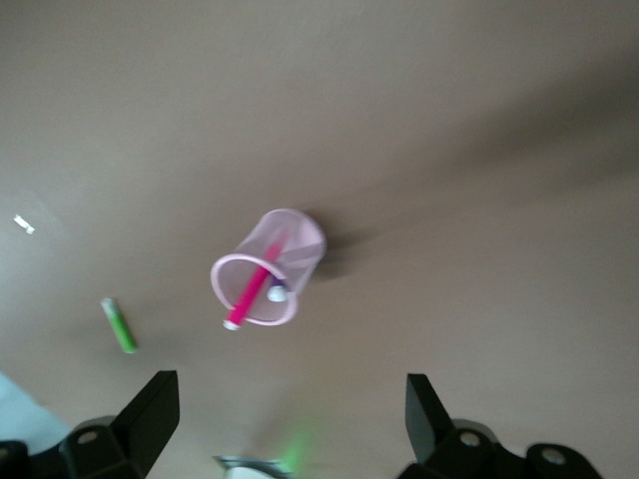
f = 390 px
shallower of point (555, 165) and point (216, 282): Point (555, 165).
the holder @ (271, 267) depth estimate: 35 centimeters.
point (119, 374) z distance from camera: 82 centimeters.
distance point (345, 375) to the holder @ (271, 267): 29 centimeters.
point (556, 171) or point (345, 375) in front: Point (556, 171).
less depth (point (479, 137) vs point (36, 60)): Point (479, 137).
